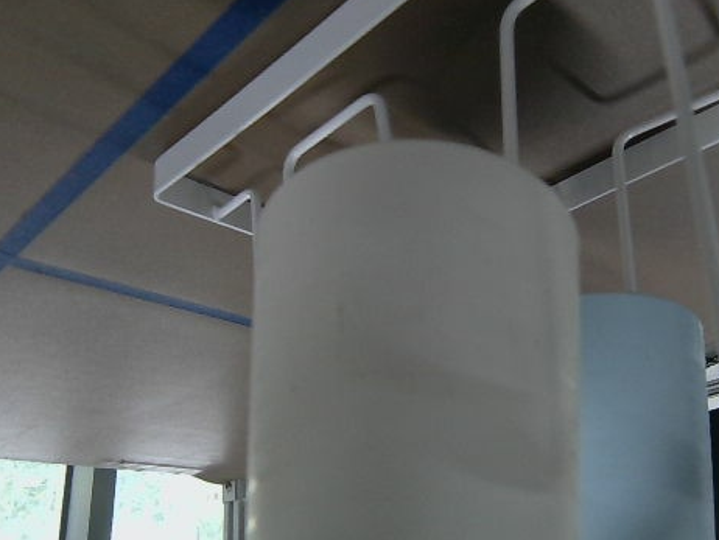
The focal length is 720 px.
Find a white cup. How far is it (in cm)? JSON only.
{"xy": [413, 417], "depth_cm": 11.5}
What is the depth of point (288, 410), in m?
0.124
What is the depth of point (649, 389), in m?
0.195
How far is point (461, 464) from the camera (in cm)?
11.4
